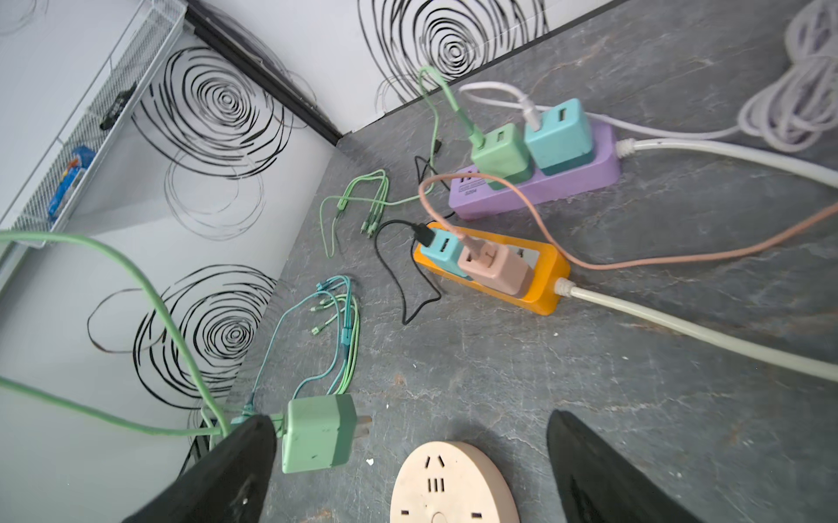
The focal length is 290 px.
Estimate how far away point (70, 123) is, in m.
0.478
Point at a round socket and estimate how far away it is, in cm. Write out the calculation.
Pixel: (453, 484)
Opposite edges: (395, 482), (506, 482)
Size in the image = 506 - 395 = 111 px
Real size: about 9.2 cm
Distance from the camera = focal length * real size / size in the image = 290 * 9.2 / 111 = 24.0 cm
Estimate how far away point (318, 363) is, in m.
0.447
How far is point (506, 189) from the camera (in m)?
0.286
